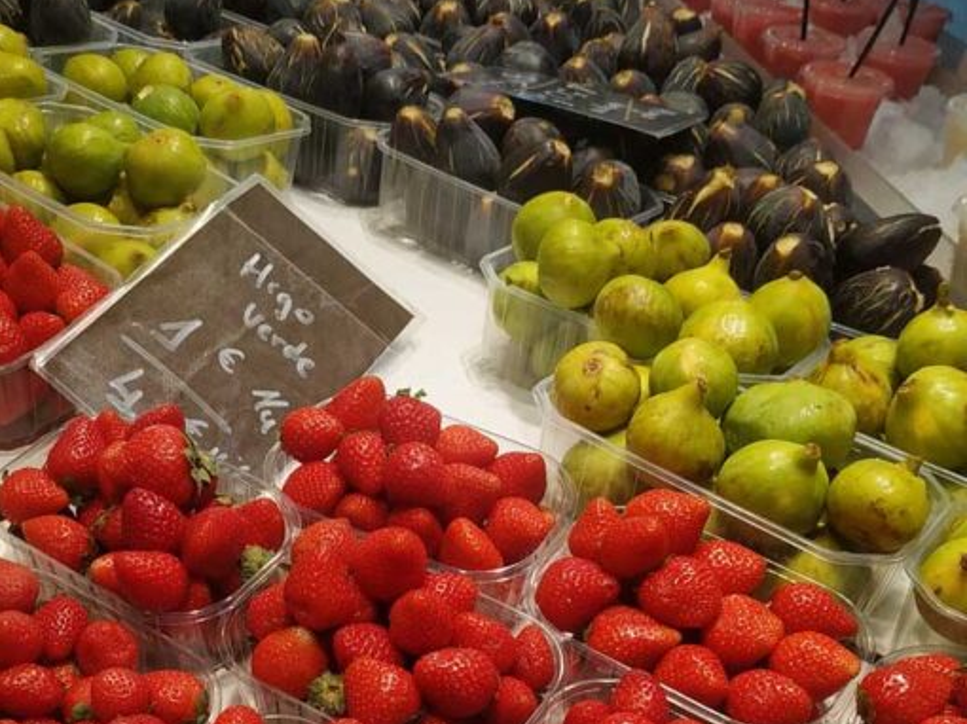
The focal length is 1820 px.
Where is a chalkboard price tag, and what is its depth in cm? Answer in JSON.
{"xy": [230, 328], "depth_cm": 91.8}
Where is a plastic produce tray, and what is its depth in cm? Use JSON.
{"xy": [746, 525], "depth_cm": 85.7}
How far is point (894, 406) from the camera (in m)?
0.92
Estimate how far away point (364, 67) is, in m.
1.20
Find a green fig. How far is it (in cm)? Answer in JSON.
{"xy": [793, 419], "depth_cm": 87.6}
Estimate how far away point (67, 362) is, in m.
0.88
